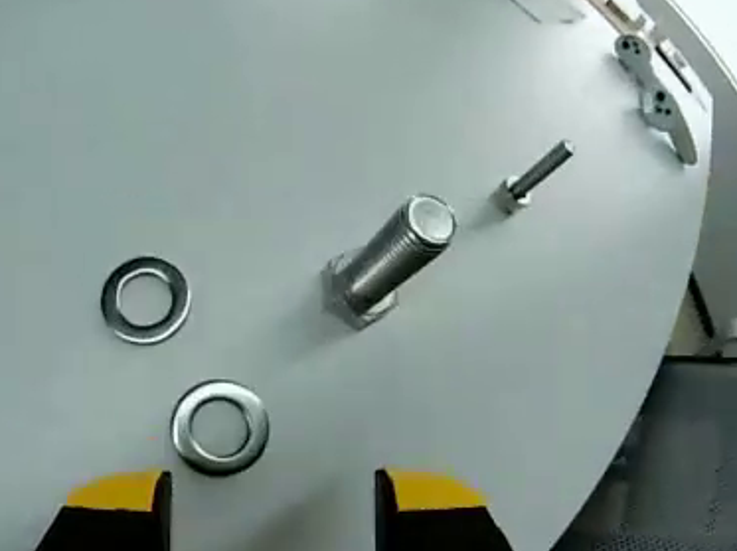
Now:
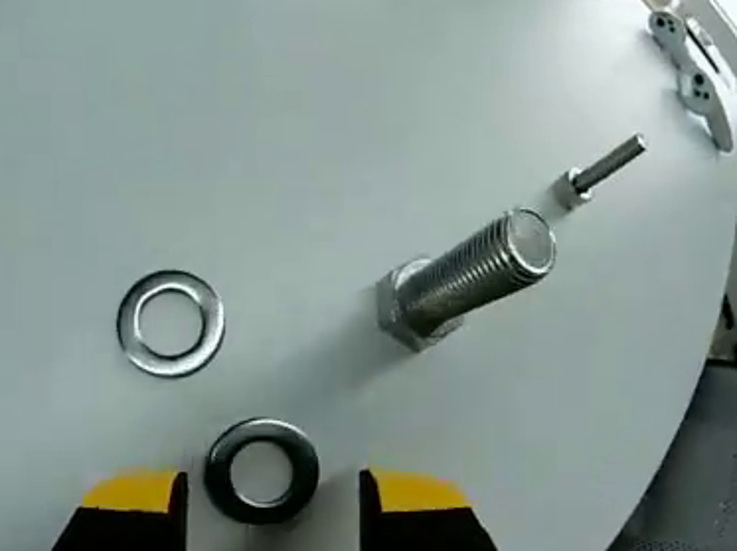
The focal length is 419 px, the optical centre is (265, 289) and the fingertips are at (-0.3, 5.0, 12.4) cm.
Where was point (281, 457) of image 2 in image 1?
[235, 415]
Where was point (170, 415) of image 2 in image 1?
[144, 378]
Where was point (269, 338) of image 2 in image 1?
[231, 313]
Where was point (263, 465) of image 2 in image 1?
[220, 421]
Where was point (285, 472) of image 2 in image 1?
[239, 429]
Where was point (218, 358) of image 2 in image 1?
[185, 328]
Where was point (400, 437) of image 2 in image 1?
[346, 407]
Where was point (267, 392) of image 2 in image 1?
[226, 357]
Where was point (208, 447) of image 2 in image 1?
[173, 406]
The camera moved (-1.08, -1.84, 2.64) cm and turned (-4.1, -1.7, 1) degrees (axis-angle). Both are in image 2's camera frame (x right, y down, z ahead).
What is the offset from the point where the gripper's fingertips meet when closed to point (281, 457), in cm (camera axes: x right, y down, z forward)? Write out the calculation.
Match in image 1: (235, 415)
Lens distortion: small
Without the rotation = (235, 415) rotated by (4.1, 1.7, -1) degrees = (250, 383)
Disparity in y = 383 - 457 = -74 px
Pixels from centre = 383 - 289 = 94 px
Depth = (focal length · move down - pixels from centre · move ahead) / disparity = (419 · (-1.84) - 94 · 2.64) / (-74) = (-770.96 - 248.16) / (-74) = -1019.12 / (-74) = 13.8 cm
Right of the camera ≈ 0.6 cm
Down from the camera ≈ 5.9 cm
Offset = (right, down, depth) - fingertips = (0.6, 5.9, 13.8) - (-0.3, 5.0, 12.4) = (0.9, 0.9, 1.4) cm
Between the fingers? maybe
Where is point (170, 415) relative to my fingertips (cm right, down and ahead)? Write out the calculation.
Match in image 1: (144, 378)
Lens distortion: small
Without the rotation = (144, 378) rotated by (4.1, 1.7, -1) degrees = (160, 348)
Disparity in y = 348 - 415 = -67 px
Pixels from centre = 348 - 289 = 59 px
Depth = (focal length · move down - pixels from centre · move ahead) / disparity = (419 · (-1.84) - 59 · 2.64) / (-67) = (-770.96 - 155.76) / (-67) = -926.72 / (-67) = 13.8 cm
Right of the camera ≈ -3.3 cm
Down from the camera ≈ 4.4 cm
Offset = (right, down, depth) - fingertips = (-3.3, 4.4, 13.8) - (-0.3, 5.0, 12.4) = (-3.0, -0.6, 1.4) cm
Between the fingers? maybe
